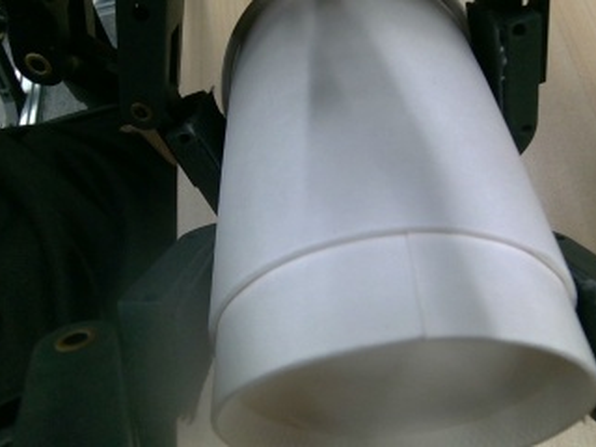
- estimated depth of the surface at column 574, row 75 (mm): 172
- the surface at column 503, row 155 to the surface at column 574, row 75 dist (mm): 150
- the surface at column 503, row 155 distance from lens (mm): 66
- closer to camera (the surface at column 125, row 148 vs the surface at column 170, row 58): surface at column 170, row 58
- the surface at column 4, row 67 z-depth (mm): 1013
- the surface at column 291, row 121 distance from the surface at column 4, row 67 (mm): 1220
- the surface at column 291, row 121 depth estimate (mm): 68
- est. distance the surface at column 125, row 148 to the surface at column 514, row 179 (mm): 280
